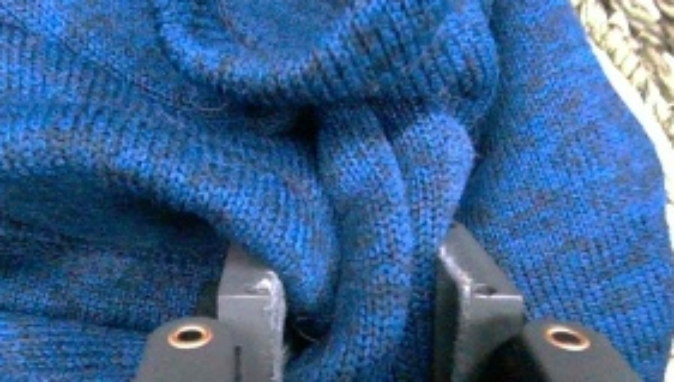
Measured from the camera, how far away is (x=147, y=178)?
0.265 feet

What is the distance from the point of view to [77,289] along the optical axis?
0.304ft

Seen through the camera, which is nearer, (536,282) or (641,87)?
(536,282)

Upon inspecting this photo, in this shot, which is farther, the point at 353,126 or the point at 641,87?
the point at 641,87

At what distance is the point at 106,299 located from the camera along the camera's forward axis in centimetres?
9.3

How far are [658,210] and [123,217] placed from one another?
3.80 inches

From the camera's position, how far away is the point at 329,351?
80 millimetres

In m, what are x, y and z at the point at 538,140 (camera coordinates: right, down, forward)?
(0.042, -0.010, 0.114)

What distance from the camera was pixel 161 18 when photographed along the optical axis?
88 millimetres

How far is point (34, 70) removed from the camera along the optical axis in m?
0.085

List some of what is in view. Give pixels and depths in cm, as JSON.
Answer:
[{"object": "blue knit sweater", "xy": [89, 114], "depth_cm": 8.2}]

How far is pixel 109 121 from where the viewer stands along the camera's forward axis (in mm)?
82

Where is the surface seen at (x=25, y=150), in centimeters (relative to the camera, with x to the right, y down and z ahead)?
(-4.9, -0.6, 7.8)

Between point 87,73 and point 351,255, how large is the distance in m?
0.054

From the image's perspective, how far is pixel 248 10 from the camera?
0.089 metres

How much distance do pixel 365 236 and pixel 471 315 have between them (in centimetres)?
2.0

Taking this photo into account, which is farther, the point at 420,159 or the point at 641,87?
the point at 641,87
